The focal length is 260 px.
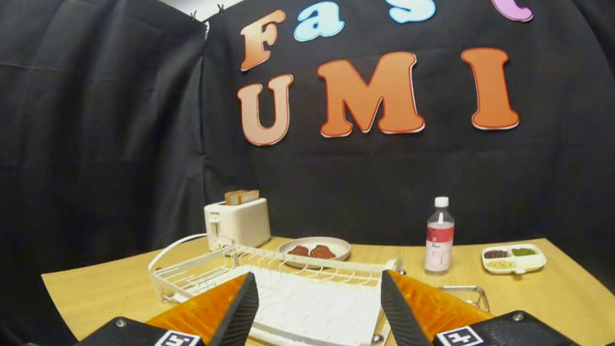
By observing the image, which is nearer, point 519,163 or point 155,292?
point 155,292

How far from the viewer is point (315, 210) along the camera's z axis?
892 millimetres

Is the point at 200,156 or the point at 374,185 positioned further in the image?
the point at 200,156

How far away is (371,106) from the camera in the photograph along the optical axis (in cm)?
76.7

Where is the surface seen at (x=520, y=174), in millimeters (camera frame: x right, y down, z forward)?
(599, 9, 567)

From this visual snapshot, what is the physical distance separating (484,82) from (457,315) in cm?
77.1

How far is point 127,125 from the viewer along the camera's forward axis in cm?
85.4

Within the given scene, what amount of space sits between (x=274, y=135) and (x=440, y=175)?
59.2 centimetres

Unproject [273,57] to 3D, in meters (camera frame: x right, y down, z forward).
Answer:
(-0.137, -0.516, 0.939)

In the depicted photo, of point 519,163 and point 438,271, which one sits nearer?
point 438,271

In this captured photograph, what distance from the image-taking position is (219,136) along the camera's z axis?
1101 millimetres

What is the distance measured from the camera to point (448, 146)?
0.669 meters

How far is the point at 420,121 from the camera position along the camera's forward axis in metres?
0.699

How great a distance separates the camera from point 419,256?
1.977ft

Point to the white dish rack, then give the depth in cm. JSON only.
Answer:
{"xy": [309, 302], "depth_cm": 40.3}

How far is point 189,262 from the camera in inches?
17.70

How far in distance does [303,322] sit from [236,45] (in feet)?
3.903

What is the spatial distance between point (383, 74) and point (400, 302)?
30.69 inches
